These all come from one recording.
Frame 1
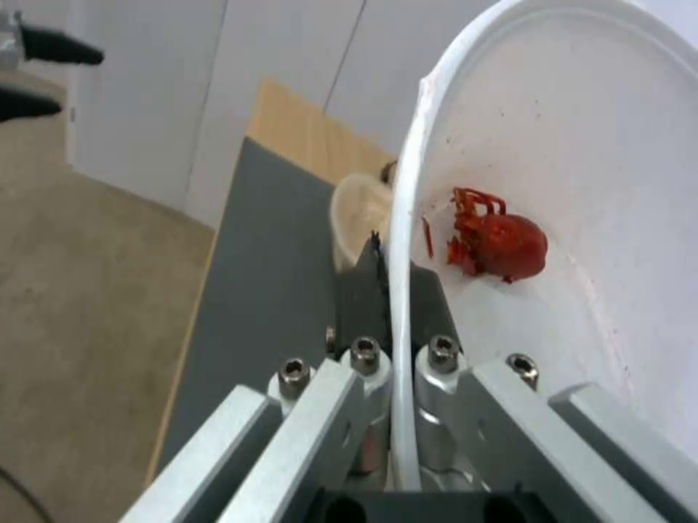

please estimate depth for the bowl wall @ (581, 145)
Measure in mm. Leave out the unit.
199
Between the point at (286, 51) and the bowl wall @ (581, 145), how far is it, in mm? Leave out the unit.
1169
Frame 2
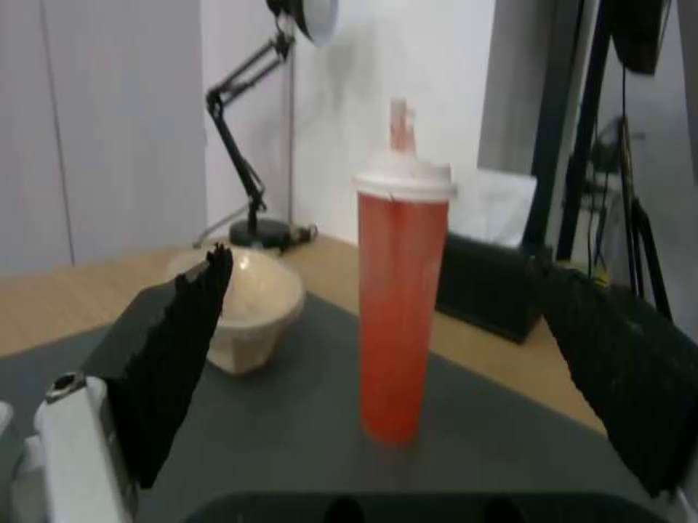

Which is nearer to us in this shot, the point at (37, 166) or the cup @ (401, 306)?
cup @ (401, 306)
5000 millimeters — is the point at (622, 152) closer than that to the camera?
yes
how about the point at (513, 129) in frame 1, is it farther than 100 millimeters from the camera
yes
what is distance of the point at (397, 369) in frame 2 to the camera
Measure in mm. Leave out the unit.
301
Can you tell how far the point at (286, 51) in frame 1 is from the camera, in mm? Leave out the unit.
1202
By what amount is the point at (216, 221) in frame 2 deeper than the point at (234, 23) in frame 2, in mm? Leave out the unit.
194
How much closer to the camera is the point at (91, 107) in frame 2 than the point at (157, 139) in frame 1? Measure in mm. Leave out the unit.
390
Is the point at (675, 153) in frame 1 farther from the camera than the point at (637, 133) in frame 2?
no
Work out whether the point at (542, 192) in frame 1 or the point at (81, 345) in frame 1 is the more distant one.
point at (81, 345) in frame 1
